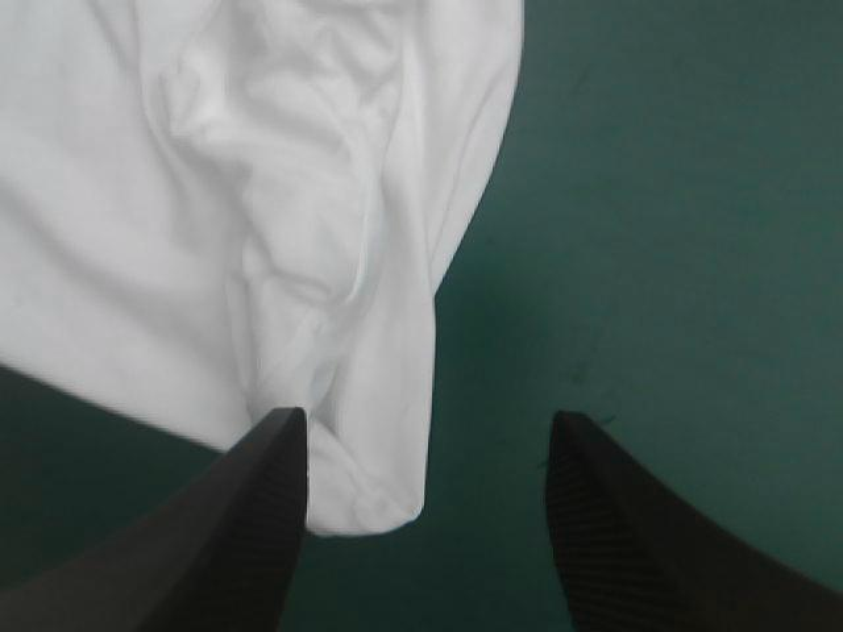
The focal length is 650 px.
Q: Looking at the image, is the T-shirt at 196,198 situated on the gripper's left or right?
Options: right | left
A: left
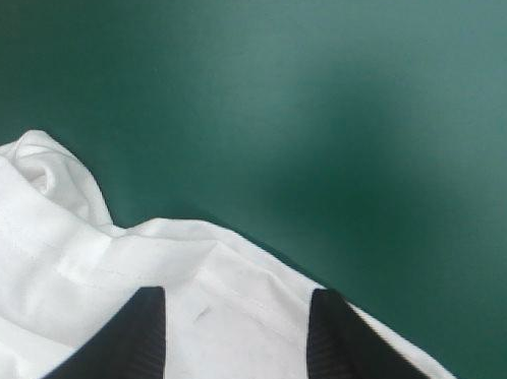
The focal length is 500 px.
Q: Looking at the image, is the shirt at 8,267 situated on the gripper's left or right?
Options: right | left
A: left
